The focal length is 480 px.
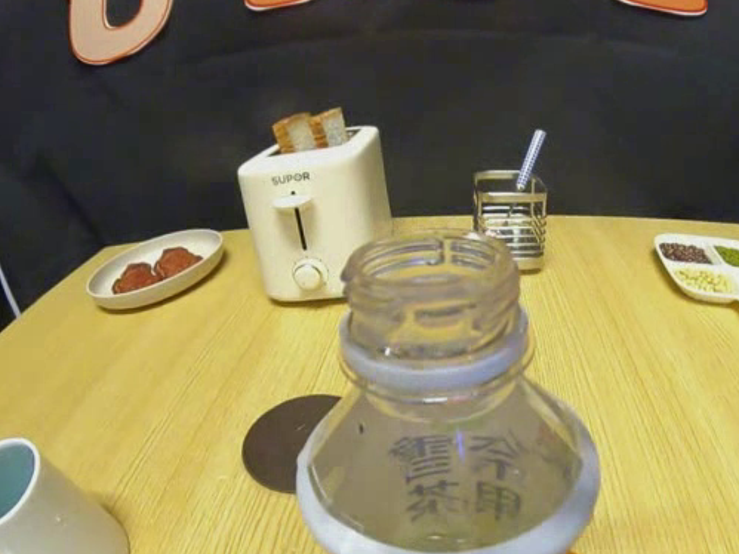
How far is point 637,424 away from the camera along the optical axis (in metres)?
0.256

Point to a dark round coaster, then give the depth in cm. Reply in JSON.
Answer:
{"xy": [285, 443], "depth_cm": 28.2}

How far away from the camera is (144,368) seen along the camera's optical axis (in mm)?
406

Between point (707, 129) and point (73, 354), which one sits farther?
point (707, 129)

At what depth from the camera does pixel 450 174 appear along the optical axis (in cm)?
66.6

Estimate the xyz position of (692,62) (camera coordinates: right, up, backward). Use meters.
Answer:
(0.408, 0.366, -0.497)

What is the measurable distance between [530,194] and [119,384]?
0.452 meters

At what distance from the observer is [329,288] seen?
1.558 ft

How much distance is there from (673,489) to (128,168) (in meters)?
0.929

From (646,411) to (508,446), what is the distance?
0.821 ft

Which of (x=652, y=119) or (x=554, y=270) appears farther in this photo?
(x=652, y=119)

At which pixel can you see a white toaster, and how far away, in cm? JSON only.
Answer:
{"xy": [316, 211], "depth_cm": 44.1}

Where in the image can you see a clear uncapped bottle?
(447, 470)

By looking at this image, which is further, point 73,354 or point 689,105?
point 689,105

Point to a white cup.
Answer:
[40, 529]

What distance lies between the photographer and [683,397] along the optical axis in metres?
0.269

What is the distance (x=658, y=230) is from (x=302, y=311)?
47.6 centimetres

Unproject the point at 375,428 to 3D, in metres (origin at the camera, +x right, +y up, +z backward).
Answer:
(0.000, -0.031, -0.083)

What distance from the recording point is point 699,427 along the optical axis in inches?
9.52

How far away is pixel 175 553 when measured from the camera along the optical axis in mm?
215

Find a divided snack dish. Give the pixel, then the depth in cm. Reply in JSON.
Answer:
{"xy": [723, 268], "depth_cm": 40.9}

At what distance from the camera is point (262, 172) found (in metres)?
0.427

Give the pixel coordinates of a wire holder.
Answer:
(511, 212)
